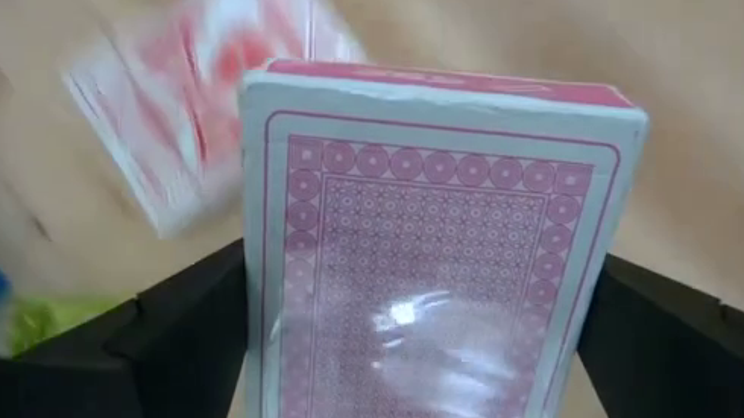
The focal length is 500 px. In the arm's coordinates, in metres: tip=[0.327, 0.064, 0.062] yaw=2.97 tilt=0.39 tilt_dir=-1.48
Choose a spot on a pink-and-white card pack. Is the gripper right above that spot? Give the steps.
Pink-and-white card pack: pixel (441, 280)
Where the gripper would land: (412, 259)
Gap right in the picture ≈ 0.006 m
Gap up in the picture ≈ 0.000 m
Picture right, in the arm's axes = (cos(yaw), sin(yaw)) = (cos(2.97), sin(2.97)) = (-0.985, 0.171)
Picture up, in the arm's axes = (-sin(yaw), cos(yaw)) = (-0.171, -0.985)
Move = gap right * picture right + gap up * picture up = 0.006 * (-0.985, 0.171) + 0.000 * (-0.171, -0.985) = (-0.006, 0.001) m
New position = tip + move = (0.327, 0.064) + (-0.006, 0.001) = (0.321, 0.065) m
Length of the move = sqrt((-0.006)^2 + 0.001^2) = 0.006 m
Lined up (within 0.02 m)? 0.006 < 0.02, so yes
